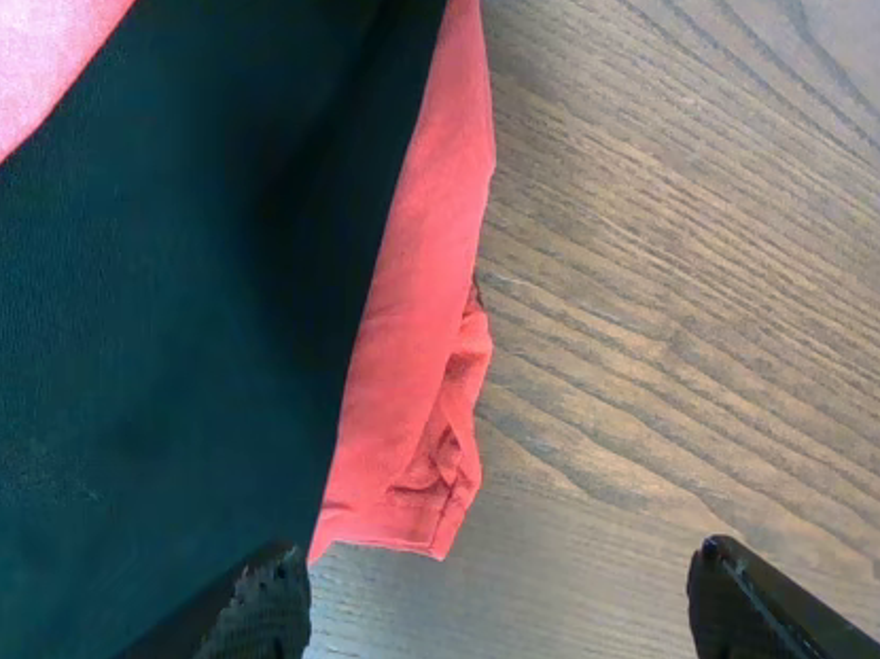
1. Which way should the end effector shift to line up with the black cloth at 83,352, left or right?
Left, that's it.
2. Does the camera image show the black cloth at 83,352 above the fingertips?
Yes.
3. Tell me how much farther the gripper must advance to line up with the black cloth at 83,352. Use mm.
96 millimetres.
